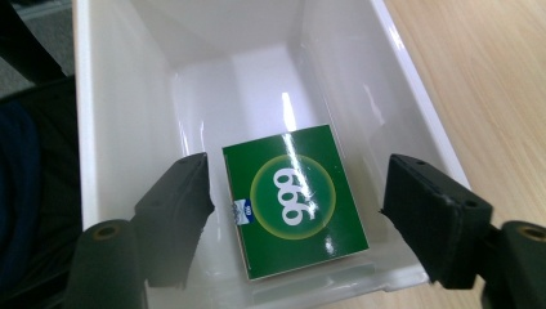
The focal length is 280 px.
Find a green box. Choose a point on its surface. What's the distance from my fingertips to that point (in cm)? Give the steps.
Where the fingertips would meet: at (294, 170), depth ~ 11.2 cm
Green box: at (296, 215), depth ~ 16.8 cm
Ahead = object depth - fingertip depth = 16.8 - 11.2 = 5.6 cm
Right of the fingertips ~ 0.6 cm
Down from the fingertips ~ 3.0 cm
Straight-line distance = sqrt(ahead**2 + right**2 + down**2) = sqrt(5.6**2 + 0.6**2 + 3.0**2) = 6.4 cm
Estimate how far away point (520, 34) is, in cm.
29.4
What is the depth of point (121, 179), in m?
0.152
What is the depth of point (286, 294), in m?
0.138
